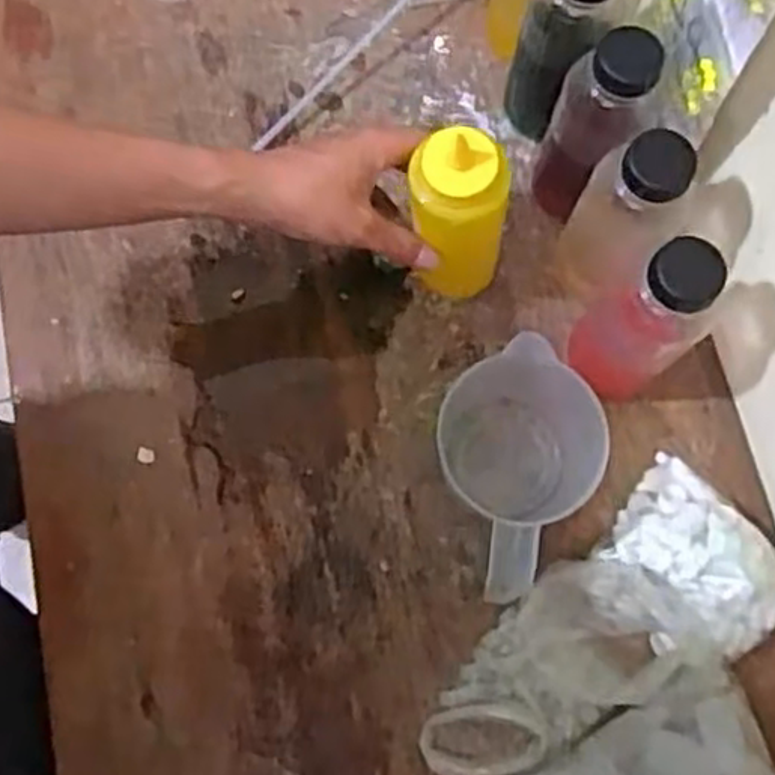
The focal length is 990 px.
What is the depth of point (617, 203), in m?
0.609
